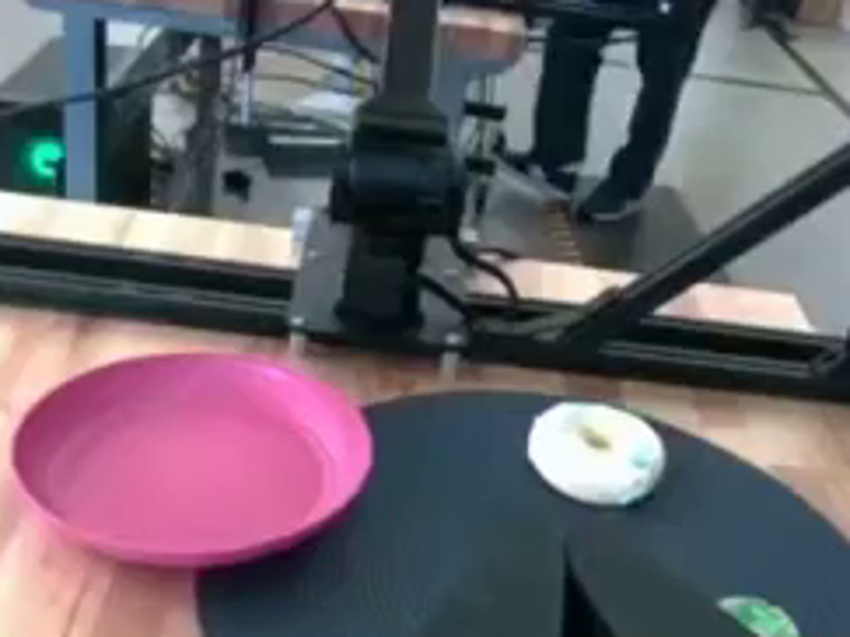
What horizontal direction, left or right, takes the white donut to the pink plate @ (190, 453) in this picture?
left

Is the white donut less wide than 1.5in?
no

